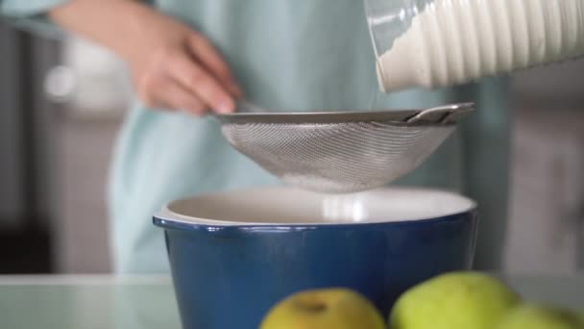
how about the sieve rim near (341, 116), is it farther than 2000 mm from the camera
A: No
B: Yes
A: No
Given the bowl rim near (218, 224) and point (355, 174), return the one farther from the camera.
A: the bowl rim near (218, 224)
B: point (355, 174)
B: point (355, 174)
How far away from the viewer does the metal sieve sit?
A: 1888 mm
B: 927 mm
B: 927 mm
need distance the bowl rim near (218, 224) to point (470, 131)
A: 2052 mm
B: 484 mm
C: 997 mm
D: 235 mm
B: 484 mm
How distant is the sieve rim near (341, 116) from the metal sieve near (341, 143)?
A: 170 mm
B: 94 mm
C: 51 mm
C: 51 mm
